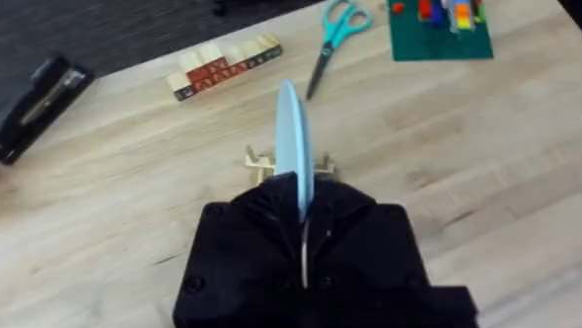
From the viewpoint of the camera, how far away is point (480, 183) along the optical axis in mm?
504

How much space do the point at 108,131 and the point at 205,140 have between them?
0.499 ft

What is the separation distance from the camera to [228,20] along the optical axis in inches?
66.61

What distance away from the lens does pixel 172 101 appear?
0.568 m

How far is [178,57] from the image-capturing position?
592 millimetres

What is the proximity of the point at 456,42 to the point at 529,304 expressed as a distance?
39.6 centimetres

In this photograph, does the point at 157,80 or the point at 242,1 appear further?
the point at 242,1

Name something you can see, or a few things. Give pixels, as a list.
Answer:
- pale plate [295,146]

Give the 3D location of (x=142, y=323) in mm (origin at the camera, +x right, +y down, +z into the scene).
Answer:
(-190, 204, 470)

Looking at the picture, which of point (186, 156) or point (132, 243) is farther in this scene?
point (186, 156)

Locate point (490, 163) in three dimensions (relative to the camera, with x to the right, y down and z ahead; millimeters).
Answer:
(288, -1, 513)

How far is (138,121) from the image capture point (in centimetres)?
56.0

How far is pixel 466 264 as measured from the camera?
47.2 centimetres

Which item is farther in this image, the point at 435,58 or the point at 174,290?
the point at 435,58

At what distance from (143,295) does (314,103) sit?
35.9 cm

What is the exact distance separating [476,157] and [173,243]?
1.465 ft

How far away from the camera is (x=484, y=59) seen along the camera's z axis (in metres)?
0.566

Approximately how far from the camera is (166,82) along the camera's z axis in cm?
57.8
